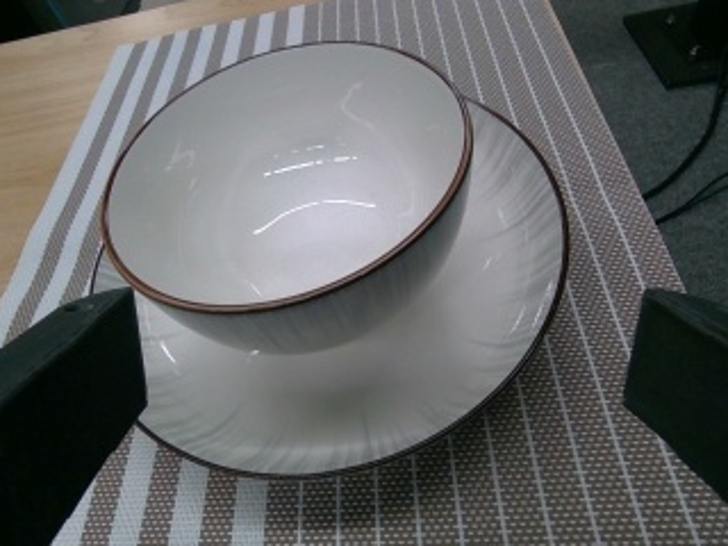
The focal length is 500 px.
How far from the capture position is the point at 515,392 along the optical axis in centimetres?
17.4

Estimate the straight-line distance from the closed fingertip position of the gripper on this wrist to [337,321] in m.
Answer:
0.021

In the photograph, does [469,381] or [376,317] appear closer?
[376,317]

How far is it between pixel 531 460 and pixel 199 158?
160mm

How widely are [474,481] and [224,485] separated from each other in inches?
3.39

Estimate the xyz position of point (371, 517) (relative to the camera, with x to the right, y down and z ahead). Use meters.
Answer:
(0.002, 0.079, 0.159)

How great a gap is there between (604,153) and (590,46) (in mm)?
1322

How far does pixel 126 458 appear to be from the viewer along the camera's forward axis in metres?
0.183

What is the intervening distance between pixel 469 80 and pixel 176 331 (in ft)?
0.664

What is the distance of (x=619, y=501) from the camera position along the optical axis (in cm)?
15.1

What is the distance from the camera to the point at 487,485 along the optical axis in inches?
6.25

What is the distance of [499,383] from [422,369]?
0.036 meters

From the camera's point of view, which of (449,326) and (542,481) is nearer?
(542,481)

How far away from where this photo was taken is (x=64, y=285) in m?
0.239

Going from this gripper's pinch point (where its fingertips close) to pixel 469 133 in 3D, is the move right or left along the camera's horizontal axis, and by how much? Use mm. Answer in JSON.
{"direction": "right", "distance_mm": 26}

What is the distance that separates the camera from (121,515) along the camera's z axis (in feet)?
0.563

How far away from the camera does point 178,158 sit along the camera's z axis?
183mm

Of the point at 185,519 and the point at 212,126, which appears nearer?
the point at 185,519

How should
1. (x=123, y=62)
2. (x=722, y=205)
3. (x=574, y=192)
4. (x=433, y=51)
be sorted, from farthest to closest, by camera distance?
(x=722, y=205) > (x=123, y=62) > (x=433, y=51) > (x=574, y=192)

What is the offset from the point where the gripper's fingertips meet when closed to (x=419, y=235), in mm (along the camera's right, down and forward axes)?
(10, -18, 10)

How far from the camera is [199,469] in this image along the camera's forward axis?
0.177 m

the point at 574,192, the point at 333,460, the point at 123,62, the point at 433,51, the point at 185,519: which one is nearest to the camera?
the point at 333,460

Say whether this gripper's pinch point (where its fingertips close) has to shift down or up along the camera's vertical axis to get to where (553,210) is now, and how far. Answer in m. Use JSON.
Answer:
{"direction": "up", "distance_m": 0.031}

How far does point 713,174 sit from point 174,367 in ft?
3.861

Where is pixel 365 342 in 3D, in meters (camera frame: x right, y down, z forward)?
(0.000, 0.026, 0.186)

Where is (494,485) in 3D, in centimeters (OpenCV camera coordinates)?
(4.1, 6.8, 15.8)

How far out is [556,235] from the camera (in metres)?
0.172
